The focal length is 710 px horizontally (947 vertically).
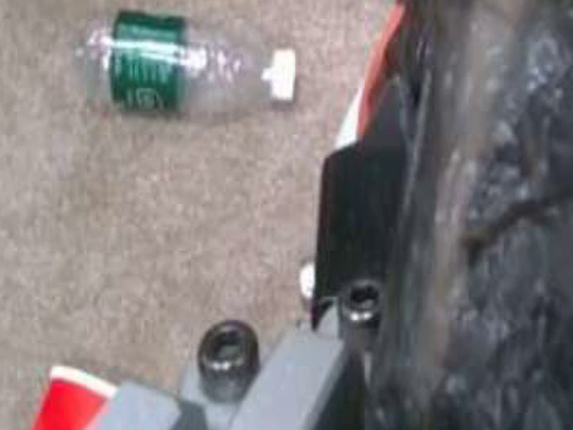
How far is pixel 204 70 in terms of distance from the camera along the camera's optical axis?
0.569 meters

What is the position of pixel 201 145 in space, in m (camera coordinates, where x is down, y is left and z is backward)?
(-0.044, 0.068, -0.592)

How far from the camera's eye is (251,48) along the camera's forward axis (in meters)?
0.588

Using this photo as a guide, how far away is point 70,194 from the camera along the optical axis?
56.9cm

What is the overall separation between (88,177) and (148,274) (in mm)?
84

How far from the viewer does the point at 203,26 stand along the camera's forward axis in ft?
1.919

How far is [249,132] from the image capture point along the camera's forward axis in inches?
23.62

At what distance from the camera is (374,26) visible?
0.657 meters

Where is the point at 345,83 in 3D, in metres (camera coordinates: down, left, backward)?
(-0.089, -0.054, -0.627)

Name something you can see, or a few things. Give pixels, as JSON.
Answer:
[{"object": "liner", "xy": [553, 58]}, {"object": "clear bottle", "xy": [183, 67]}]

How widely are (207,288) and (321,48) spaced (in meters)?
0.206

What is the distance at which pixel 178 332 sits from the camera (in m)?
0.525

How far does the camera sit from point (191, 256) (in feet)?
1.805
